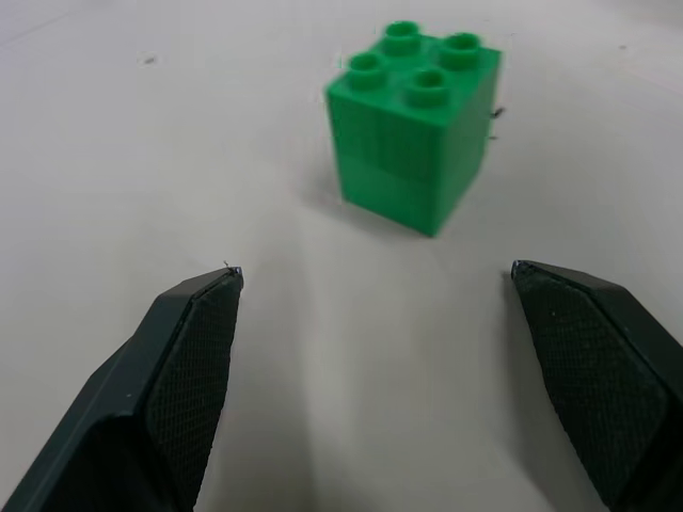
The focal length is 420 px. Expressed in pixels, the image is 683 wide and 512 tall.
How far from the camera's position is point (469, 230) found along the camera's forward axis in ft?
0.389

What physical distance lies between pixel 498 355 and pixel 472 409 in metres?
0.014

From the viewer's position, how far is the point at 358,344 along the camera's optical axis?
103mm

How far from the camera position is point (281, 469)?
8.7 cm

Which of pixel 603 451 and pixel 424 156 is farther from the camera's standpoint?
pixel 424 156

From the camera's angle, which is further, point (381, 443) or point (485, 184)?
point (485, 184)

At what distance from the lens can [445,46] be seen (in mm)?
100

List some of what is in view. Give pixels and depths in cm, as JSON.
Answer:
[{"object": "green cube", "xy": [416, 123], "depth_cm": 9.3}]

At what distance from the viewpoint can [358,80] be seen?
0.320 ft

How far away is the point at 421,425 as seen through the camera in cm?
9.0

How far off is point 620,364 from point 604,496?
2.2 cm

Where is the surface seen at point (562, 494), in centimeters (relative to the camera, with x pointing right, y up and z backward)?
(4.2, -4.6, -7.9)

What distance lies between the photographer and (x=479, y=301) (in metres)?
0.105

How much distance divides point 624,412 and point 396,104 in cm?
7.3

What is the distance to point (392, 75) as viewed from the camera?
0.333ft

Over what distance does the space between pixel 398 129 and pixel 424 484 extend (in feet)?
0.251

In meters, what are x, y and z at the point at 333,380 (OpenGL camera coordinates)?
(-0.002, -0.029, -0.098)

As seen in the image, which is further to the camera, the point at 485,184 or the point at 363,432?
the point at 485,184
